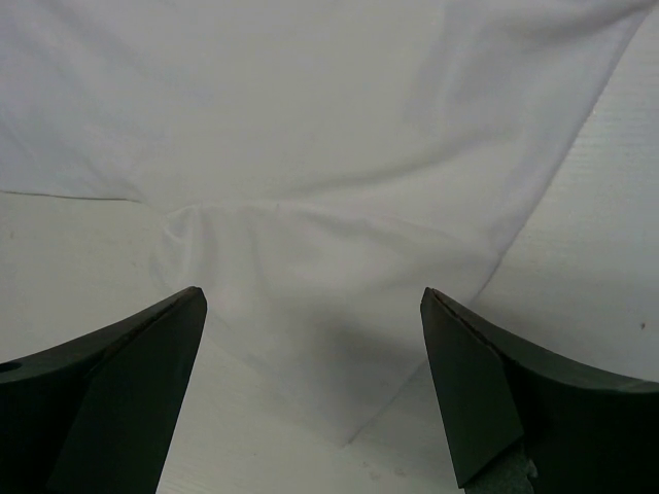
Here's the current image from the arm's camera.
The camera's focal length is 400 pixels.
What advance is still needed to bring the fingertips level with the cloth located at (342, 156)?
~3.5in

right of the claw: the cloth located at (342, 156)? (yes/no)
yes

